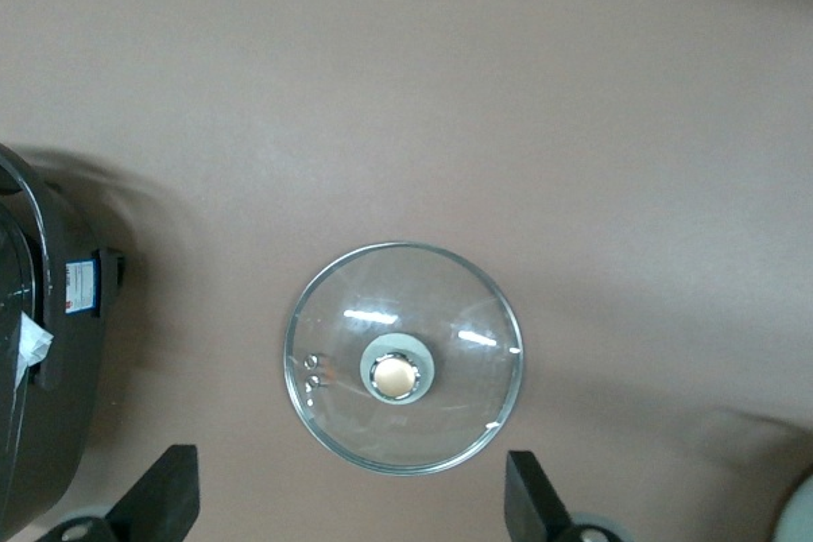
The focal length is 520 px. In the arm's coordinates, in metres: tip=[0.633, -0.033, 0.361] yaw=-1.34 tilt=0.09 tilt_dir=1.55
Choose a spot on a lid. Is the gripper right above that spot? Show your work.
Lid: at (403, 341)
Going straight down, the gripper lands at: (409, 319)
Offset right in the image: about -0.004 m
Offset up in the image: about -0.017 m
Image right, in the arm's axes = (cos(yaw), sin(yaw)) = (cos(-1.34), sin(-1.34)) = (0.229, -0.973)
Image up, in the arm's axes = (-sin(yaw), cos(yaw)) = (0.973, 0.229)
Move = offset right * image right + offset up * image up = -0.004 * (0.229, -0.973) + (-0.017) * (0.973, 0.229) = (-0.017, 0.000) m
Target = tip + move = (0.633, -0.033) + (-0.017, 0.000) = (0.616, -0.033) m
Distance to move = sqrt((-0.017)^2 + 0.000^2) = 0.017 m
Lined up (within 0.02 m)? 0.017 < 0.02, so yes
